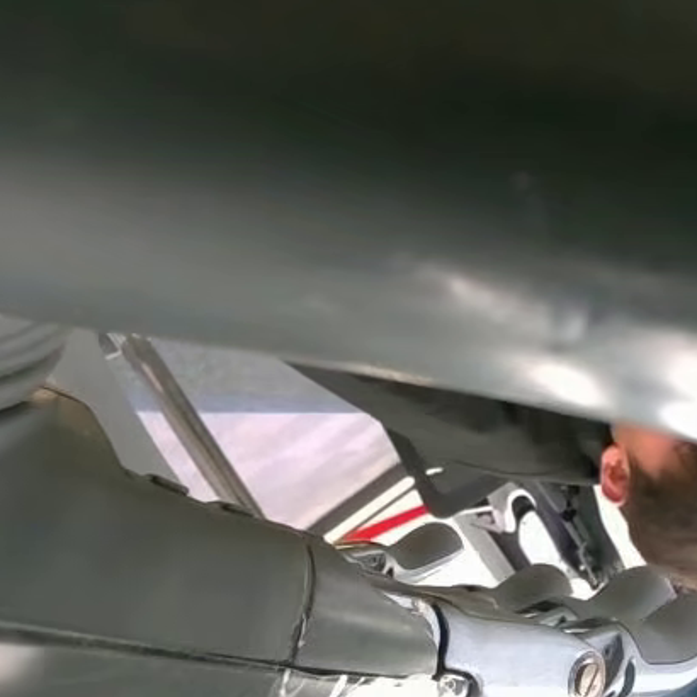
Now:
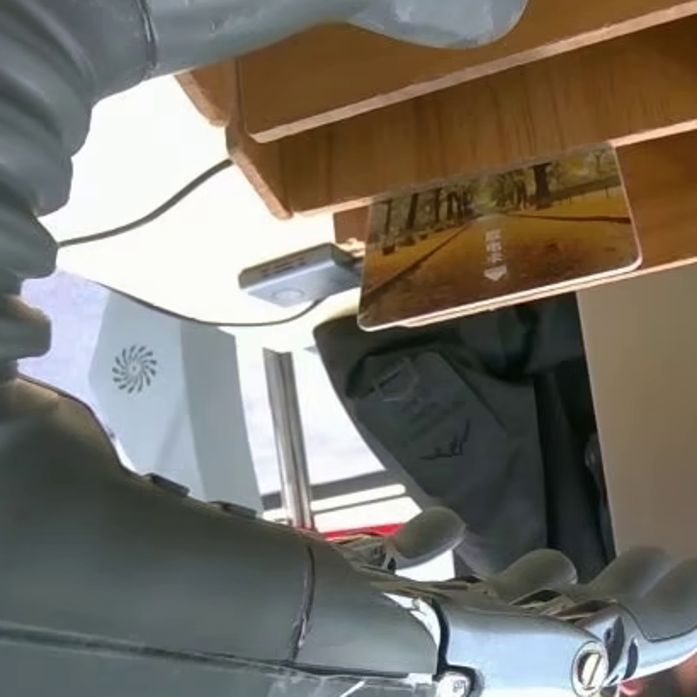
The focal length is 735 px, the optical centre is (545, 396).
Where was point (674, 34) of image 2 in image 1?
out of view
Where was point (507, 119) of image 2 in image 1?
out of view
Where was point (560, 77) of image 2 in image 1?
out of view
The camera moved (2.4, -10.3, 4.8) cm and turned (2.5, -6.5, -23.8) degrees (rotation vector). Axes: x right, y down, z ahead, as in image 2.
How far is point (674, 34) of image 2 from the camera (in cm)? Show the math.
Same point in image 1: out of view, so can't triangulate
Estimated depth: about 15.1 cm
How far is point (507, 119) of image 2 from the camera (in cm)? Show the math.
Same point in image 1: out of view, so can't triangulate
Estimated depth: about 15.4 cm
